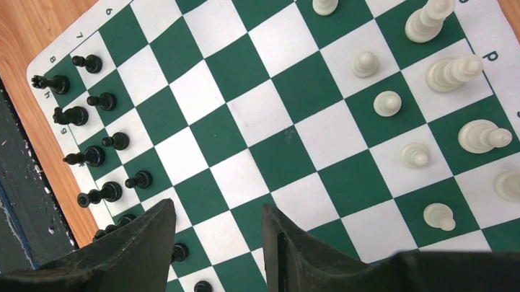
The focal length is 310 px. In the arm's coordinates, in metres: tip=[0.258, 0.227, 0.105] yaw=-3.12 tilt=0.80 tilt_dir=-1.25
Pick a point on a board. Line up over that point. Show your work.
Board: pixel (256, 130)
Going straight down, the gripper lands at: (257, 181)
Offset right in the image ≈ -0.001 m
Offset up in the image ≈ 0.039 m
Image right, in the arm's axes = (cos(yaw), sin(yaw)) = (cos(-3.12), sin(-3.12)) = (-1.000, -0.022)
Image up, in the arm's axes = (-sin(yaw), cos(yaw)) = (0.022, -1.000)
Move = offset right × image right + offset up × image up = -0.001 × (-1.000, -0.022) + 0.039 × (0.022, -1.000) = (0.002, -0.039) m
Target = tip + move = (0.258, 0.227) + (0.002, -0.039) = (0.260, 0.188) m
Distance to move = √(0.002² + (-0.039)²) = 0.039 m
Lined up before the move (within 0.02 m)? 0.039 ≥ 0.02, so no
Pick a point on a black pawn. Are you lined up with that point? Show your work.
Black pawn: pixel (91, 61)
Going straight down, the gripper lands at: (257, 181)
Offset right in the image ≈ -0.143 m
Offset up in the image ≈ 0.099 m
Image right, in the arm's axes = (cos(yaw), sin(yaw)) = (cos(-3.12), sin(-3.12)) = (-1.000, -0.022)
Image up, in the arm's axes = (-sin(yaw), cos(yaw)) = (0.022, -1.000)
Move = offset right × image right + offset up × image up = -0.143 × (-1.000, -0.022) + 0.099 × (0.022, -1.000) = (0.145, -0.096) m
Target = tip + move = (0.258, 0.227) + (0.145, -0.096) = (0.403, 0.131) m
Distance to move = √(0.145² + (-0.096)²) = 0.174 m
Lined up (within 0.02 m)? 0.174 ≥ 0.02, so no
